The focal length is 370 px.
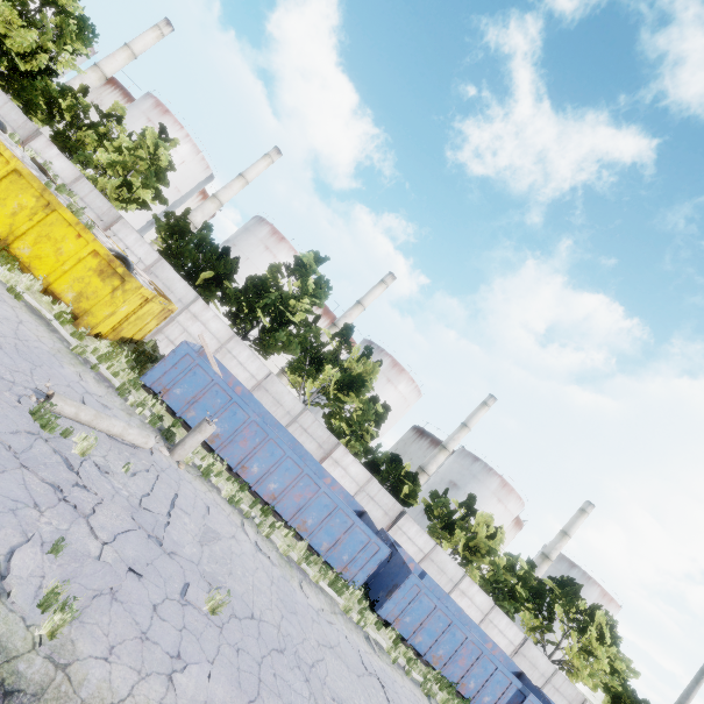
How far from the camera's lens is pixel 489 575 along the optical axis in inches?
1036

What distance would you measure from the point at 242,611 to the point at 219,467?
5881 millimetres

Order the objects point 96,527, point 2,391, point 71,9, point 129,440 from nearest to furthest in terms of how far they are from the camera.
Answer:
point 96,527, point 2,391, point 129,440, point 71,9

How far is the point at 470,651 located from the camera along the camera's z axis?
1571 centimetres

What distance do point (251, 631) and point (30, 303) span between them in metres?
11.3

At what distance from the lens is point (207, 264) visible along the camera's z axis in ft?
88.4

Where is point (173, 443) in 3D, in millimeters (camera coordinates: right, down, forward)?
(-5792, 2983, 11949)

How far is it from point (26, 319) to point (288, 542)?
1089 centimetres

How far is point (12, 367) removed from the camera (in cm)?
792

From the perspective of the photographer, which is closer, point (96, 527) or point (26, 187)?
point (96, 527)

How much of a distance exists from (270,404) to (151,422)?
9.76 metres

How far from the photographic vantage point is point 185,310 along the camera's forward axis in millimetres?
20552

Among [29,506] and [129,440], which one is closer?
[29,506]

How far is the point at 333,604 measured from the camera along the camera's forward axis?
12423 millimetres

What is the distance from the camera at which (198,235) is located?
24983 millimetres

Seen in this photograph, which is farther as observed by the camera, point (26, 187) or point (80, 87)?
point (80, 87)

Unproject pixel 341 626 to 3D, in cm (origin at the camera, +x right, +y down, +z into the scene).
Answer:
(-34, 856, 1154)

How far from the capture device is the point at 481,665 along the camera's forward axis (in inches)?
621

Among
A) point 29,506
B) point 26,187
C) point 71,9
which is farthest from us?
point 71,9

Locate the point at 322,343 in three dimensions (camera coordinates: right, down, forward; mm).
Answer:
(-2013, -550, 25253)

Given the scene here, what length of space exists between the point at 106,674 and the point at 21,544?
6.65 feet

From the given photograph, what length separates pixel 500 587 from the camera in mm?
28747

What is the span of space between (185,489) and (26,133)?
21.6m
